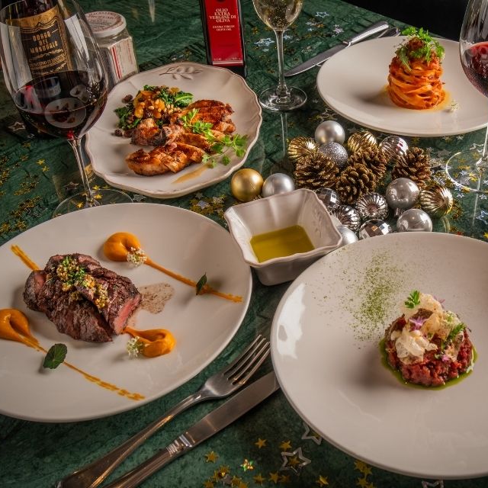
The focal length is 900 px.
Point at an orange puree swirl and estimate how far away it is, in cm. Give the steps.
Location: (135, 253)
Endpoints: (106, 241), (242, 300)
Size in the image = sqrt((242 - 106)^2 + (300 - 241)^2) = 148 px
Real size: about 14.3 cm
Depth = focal length * real size / size in the image = 900 * 14.3 / 148 = 87.0 cm
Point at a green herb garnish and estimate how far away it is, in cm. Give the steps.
Location: (418, 46)
Endpoints: (397, 48), (442, 46)
Size in the image = sqrt((442 - 397)^2 + (48 - 46)^2) = 45 px
Real size: about 5.1 cm
Depth = focal length * real size / size in the image = 900 * 5.1 / 45 = 102.0 cm
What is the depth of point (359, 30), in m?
1.225
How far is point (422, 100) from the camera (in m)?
1.034
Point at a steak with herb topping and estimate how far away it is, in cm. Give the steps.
Location: (81, 296)
Endpoints: (27, 278), (130, 313)
Size in the image = sqrt((130 - 27)^2 + (313 - 278)^2) = 109 px
Real size: about 9.7 cm
Depth = focal length * real size / size in the image = 900 * 9.7 / 109 = 80.1 cm
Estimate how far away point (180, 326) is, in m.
0.802
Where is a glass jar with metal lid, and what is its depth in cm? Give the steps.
Location: (113, 43)
Endpoints: (101, 11), (126, 77)
Size in the image = sqrt((126 - 101)^2 + (77 - 11)^2) = 71 px
Real size: about 8.5 cm
Depth = focal length * real size / size in the image = 900 * 8.5 / 71 = 107.7 cm
